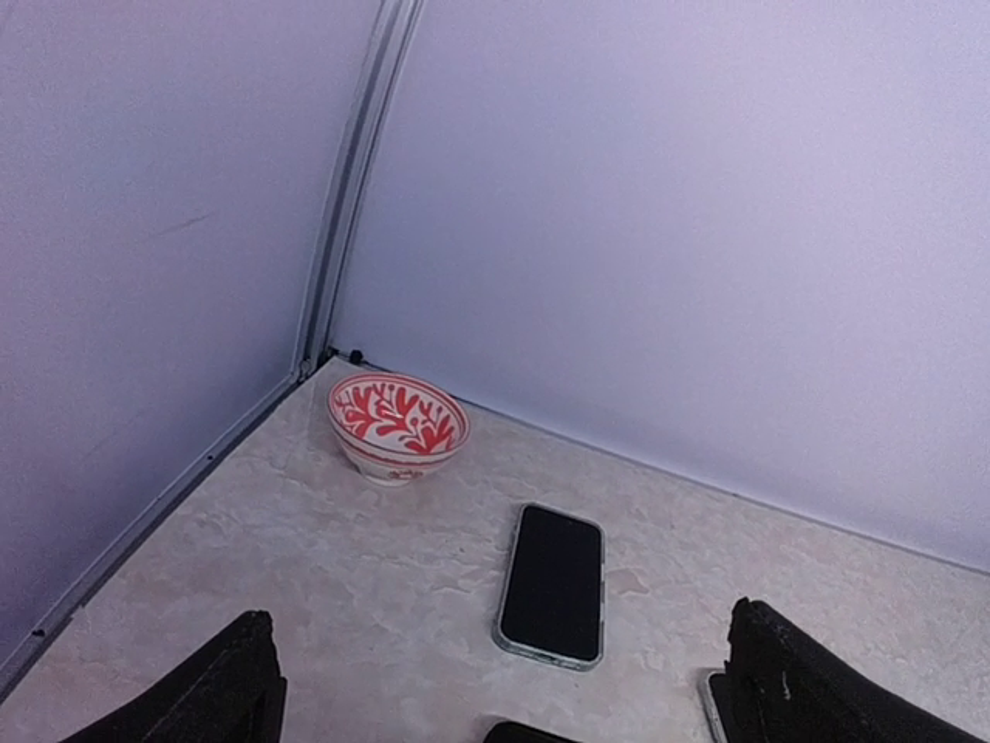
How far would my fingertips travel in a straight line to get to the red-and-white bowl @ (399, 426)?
Estimated at 38.5 cm.
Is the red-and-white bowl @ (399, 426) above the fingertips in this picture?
Yes.
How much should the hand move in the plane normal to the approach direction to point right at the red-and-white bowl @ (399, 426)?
The in-plane displacement from the gripper axis to the red-and-white bowl @ (399, 426) amounts to 8.4 cm to the left and 16.1 cm down.
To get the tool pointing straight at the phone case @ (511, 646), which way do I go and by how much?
Shift 0.9 cm to the right and 20.8 cm down.
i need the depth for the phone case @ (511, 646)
It's about 31.7 cm away.
